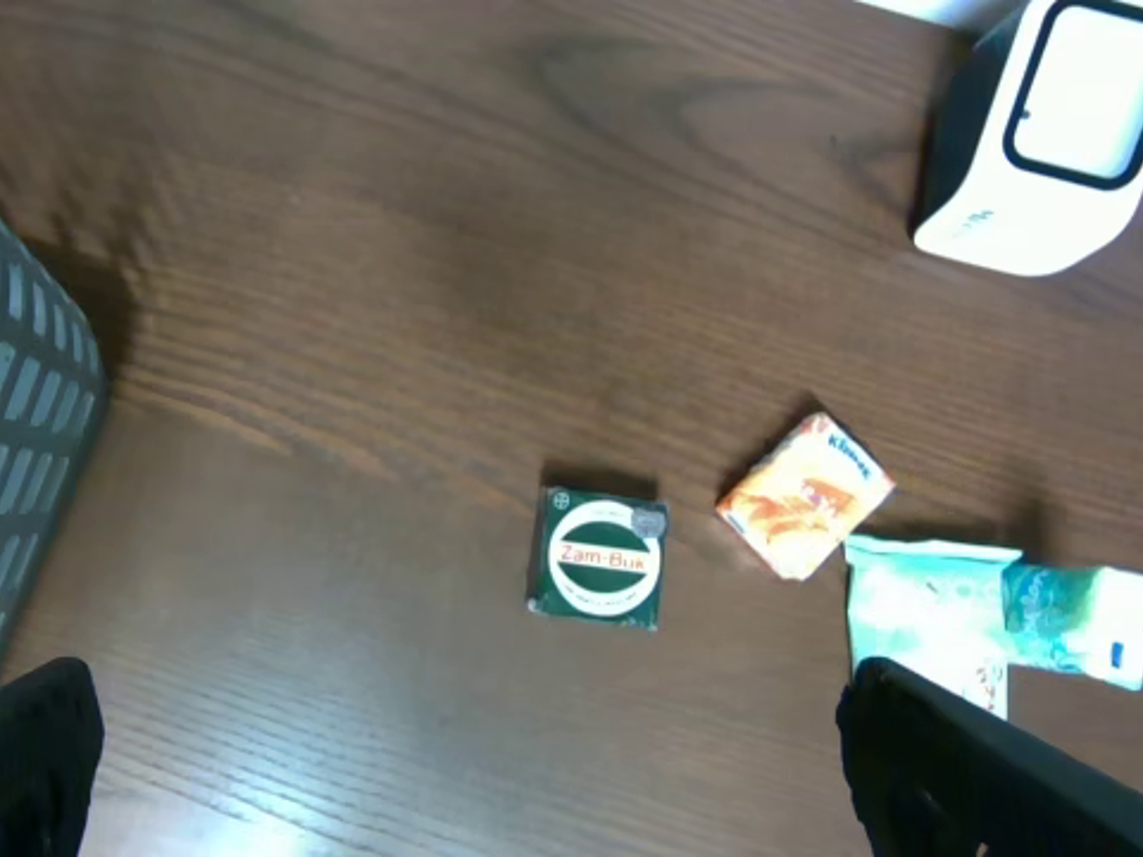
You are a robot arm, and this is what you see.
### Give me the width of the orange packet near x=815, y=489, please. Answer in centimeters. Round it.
8 cm

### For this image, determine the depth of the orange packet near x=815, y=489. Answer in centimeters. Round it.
39 cm

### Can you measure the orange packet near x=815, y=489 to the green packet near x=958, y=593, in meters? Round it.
0.09 m

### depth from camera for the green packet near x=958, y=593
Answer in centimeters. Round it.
39 cm

